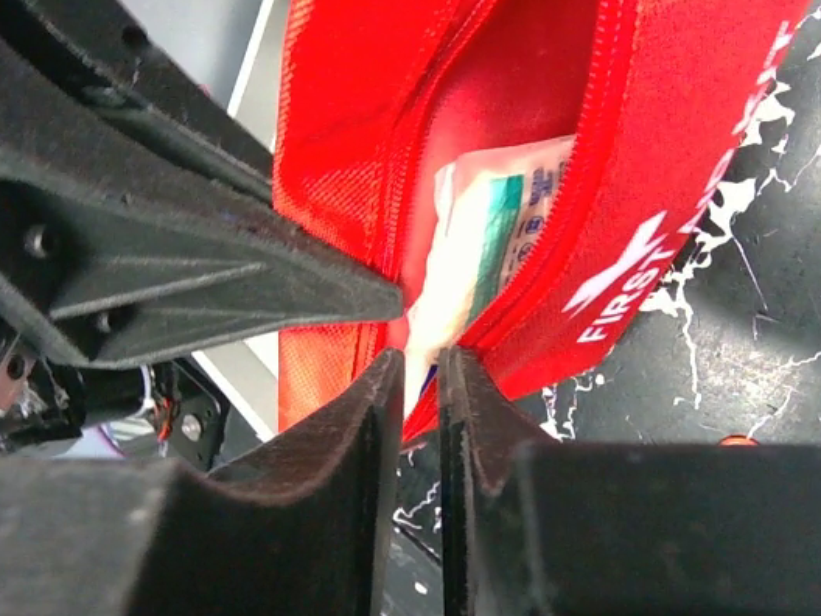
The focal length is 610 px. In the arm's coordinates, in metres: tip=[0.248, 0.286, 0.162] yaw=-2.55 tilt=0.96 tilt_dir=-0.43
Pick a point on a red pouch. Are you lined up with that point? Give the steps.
Red pouch: at (450, 33)
Spot straight below the gripper: (624, 300)
Gap right in the picture: about 0.030 m, after correcting for the viewing angle (in raw pixels, the point is left of the landing spot)
Gap up in the picture: about 0.063 m
Picture right, in the arm's axes = (cos(yaw), sin(yaw)) = (cos(-2.55), sin(-2.55)) = (-0.830, -0.558)
Picture up, in the arm's axes = (-sin(yaw), cos(yaw)) = (0.558, -0.830)
Move = gap right * picture right + gap up * picture up = 0.030 * (-0.830, -0.558) + 0.063 * (0.558, -0.830) = (0.010, -0.069) m
New position = tip + move = (0.248, 0.286) + (0.010, -0.069) = (0.258, 0.217) m
Length of the move = sqrt(0.010^2 + (-0.069)^2) = 0.070 m
Lined up (within 0.02 m)? 0.070 >= 0.02, so no
